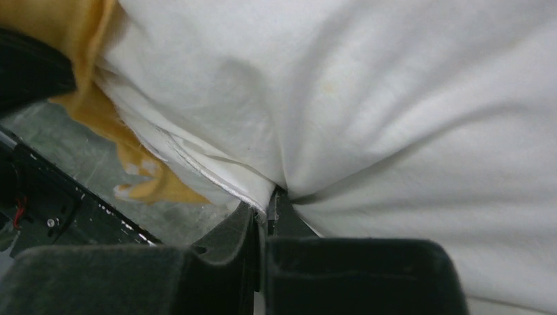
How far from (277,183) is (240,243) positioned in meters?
0.067

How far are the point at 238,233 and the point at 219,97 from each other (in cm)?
7.5

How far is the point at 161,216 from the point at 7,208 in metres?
0.195

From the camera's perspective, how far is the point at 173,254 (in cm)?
3.3

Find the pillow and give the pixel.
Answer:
(399,96)

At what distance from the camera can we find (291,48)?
0.405ft

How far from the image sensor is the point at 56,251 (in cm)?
3.4

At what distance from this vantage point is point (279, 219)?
0.320 ft

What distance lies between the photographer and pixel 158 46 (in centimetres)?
14.6

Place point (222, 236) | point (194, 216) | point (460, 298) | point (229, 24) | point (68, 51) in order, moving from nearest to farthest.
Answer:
point (460, 298) < point (222, 236) < point (229, 24) < point (68, 51) < point (194, 216)

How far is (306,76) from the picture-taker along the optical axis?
0.417 ft

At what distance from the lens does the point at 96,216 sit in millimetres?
372

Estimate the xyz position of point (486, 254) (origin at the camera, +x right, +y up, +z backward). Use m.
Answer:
(0.097, -0.046, -0.139)

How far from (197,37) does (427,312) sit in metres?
0.140

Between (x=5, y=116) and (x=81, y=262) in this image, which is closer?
(x=81, y=262)

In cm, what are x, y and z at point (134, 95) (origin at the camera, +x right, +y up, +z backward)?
(-7.8, 3.4, -16.3)

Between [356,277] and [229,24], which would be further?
[229,24]

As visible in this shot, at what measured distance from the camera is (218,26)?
0.442 feet
